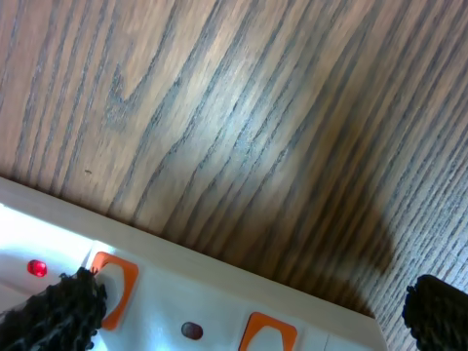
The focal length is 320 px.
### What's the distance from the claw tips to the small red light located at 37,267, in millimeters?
73 millimeters

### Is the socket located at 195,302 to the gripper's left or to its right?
left

